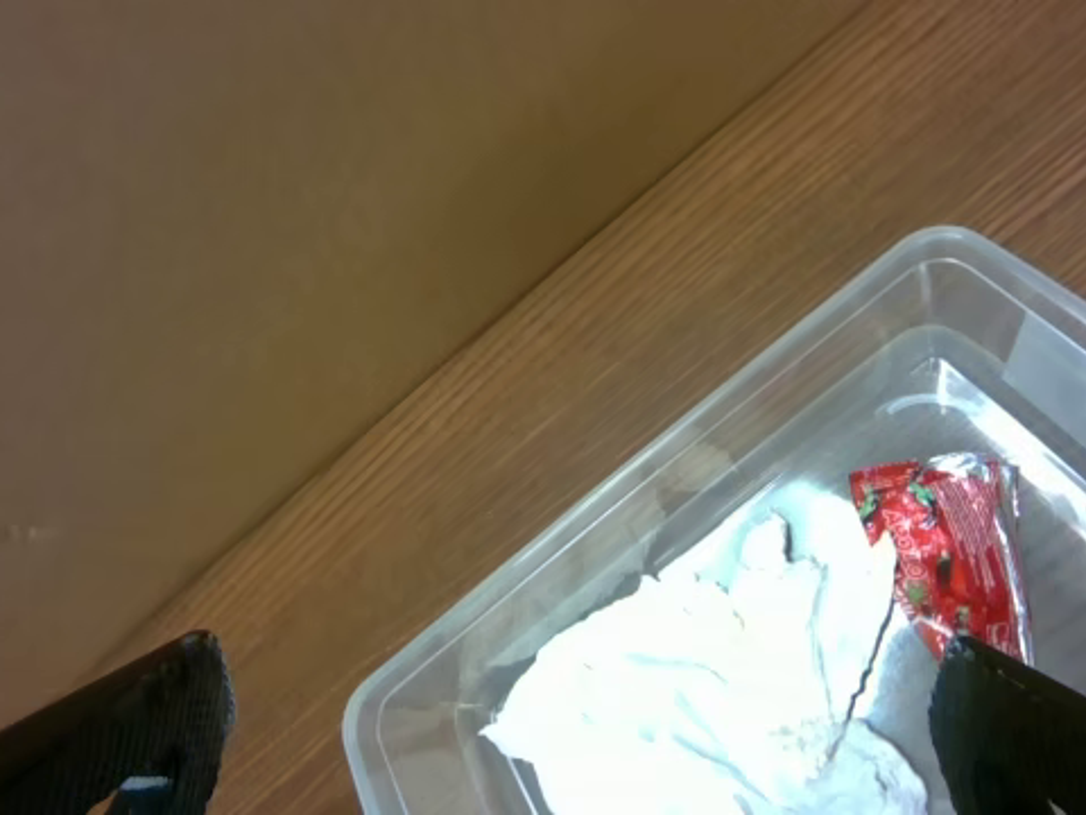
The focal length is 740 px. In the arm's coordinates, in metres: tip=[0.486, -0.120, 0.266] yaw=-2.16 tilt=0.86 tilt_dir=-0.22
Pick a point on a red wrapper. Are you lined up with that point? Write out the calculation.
Red wrapper: at (937, 501)
Where the gripper would land, going straight down: (807, 679)
Gap right in the picture ≈ 0.060 m
Gap up in the picture ≈ 0.072 m
Picture right, in the arm's axes = (cos(yaw), sin(yaw)) = (cos(-2.16), sin(-2.16)) = (-0.556, -0.831)
Picture up, in the arm's axes = (-sin(yaw), cos(yaw)) = (0.831, -0.556)
Move = gap right × picture right + gap up × picture up = 0.060 × (-0.556, -0.831) + 0.072 × (0.831, -0.556) = (0.026, -0.090) m
Target = tip + move = (0.486, -0.120) + (0.026, -0.090) = (0.512, -0.210) m
Distance to move = √(0.026² + (-0.090)²) = 0.094 m
Lined up (within 0.02 m)? 0.094 ≥ 0.02, so no
